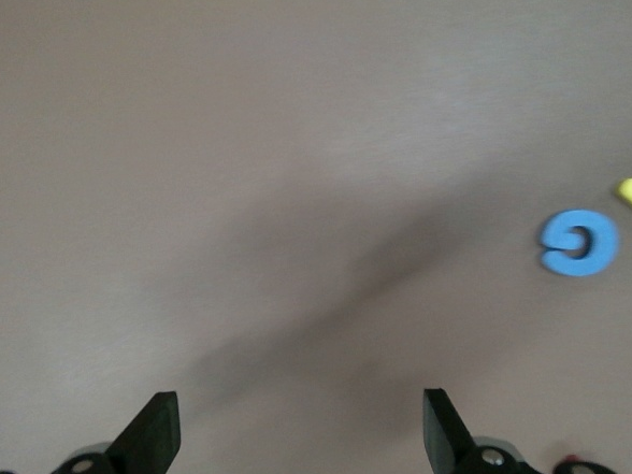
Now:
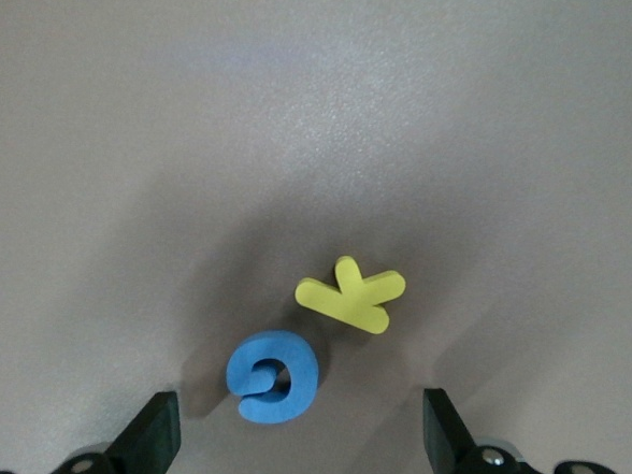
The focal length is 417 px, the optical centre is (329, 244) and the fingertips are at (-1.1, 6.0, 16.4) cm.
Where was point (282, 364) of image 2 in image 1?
[590, 234]
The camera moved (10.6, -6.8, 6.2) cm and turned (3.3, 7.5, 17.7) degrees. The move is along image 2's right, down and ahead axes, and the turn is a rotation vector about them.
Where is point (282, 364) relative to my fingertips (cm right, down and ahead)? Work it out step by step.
Match in image 1: (590, 234)
Lens distortion: small
Corrected for the turn = (590, 234) rotated by (-3.3, -7.5, -17.7) degrees = (509, 192)
Parallax in x = 509 - 282 = 227 px
Pixels from centre = 509 - 329 = 180 px
Depth = (focal length * move right - pixels from centre * move ahead) / parallax = (417 * 10.6 - 180 * 6.2) / 227 = (4420.2 - 1116) / 227 = 3304.2 / 227 = 14.6 cm
Right of the camera = (x - centre x) * depth / focal length = (282 - 329) * 14.6 / 417 = -1.6 cm
Down from the camera = (y - centre y) * depth / focal length = (364 - 244) * 14.6 / 417 = 4.2 cm
From the fingertips = (right, down, depth) - fingertips = (-1.6, 4.2, 14.6) - (-1.1, 6.0, 16.4) = (-0.5, -1.8, -1.8) cm
Between the fingers? no
